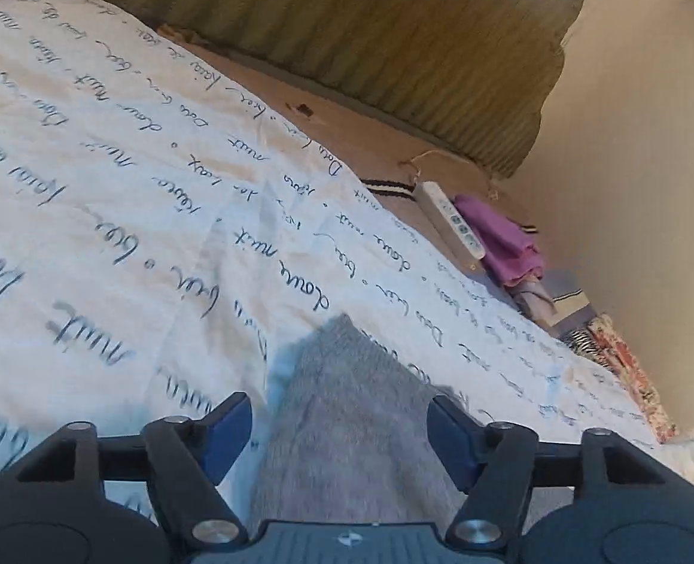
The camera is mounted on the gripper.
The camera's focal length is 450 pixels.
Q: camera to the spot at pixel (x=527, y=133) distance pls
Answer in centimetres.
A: 171.2 centimetres from the camera.
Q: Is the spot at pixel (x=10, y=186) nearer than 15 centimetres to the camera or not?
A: no
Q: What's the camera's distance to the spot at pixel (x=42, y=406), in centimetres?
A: Its depth is about 14.6 centimetres.
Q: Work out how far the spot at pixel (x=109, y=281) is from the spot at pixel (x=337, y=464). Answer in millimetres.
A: roughly 150 millimetres
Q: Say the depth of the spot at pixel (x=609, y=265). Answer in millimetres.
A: About 1722 millimetres from the camera.
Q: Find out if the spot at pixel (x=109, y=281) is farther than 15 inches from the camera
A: no
